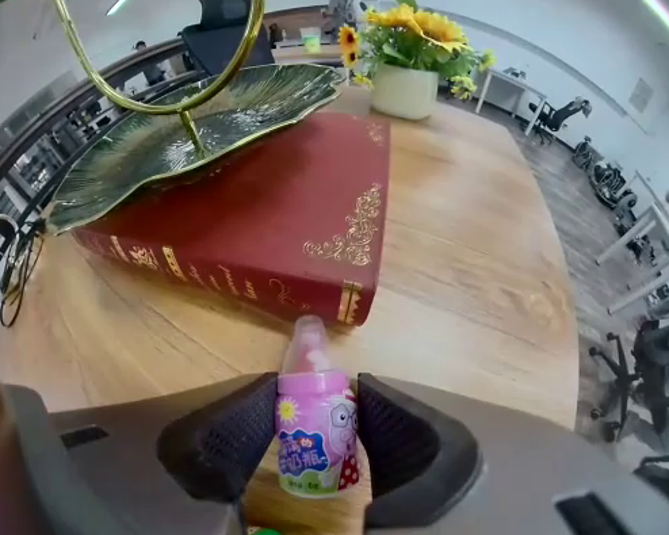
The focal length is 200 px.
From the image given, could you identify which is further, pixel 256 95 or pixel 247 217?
pixel 256 95

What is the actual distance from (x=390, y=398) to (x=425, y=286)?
8.4 centimetres

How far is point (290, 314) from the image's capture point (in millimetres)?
120

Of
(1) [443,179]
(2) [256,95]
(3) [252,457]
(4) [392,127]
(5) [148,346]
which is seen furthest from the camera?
(4) [392,127]

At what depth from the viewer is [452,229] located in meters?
0.17

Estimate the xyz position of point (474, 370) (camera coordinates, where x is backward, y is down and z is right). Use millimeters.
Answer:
(-107, 62, 88)

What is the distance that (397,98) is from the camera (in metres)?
0.25

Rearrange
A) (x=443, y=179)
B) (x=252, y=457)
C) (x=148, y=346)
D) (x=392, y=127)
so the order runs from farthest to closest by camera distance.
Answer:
1. (x=392, y=127)
2. (x=443, y=179)
3. (x=148, y=346)
4. (x=252, y=457)

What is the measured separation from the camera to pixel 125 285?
0.13 metres

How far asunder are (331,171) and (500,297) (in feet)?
0.49

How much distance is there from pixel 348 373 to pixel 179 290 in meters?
0.13

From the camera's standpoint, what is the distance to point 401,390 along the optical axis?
8.0 cm

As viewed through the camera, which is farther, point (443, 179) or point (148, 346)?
point (443, 179)

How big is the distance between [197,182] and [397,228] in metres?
0.15

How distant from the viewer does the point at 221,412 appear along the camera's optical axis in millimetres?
55

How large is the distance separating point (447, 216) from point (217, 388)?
0.21 metres

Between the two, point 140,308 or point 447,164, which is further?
point 447,164

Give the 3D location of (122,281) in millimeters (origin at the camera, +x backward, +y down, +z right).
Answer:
(-129, 10, -188)

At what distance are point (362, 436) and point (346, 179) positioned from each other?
0.14 meters

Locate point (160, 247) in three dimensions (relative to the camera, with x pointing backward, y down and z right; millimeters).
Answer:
(-89, -12, -93)

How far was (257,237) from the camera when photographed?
0.299ft

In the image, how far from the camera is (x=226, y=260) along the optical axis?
0.280 feet

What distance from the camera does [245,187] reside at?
0.11m
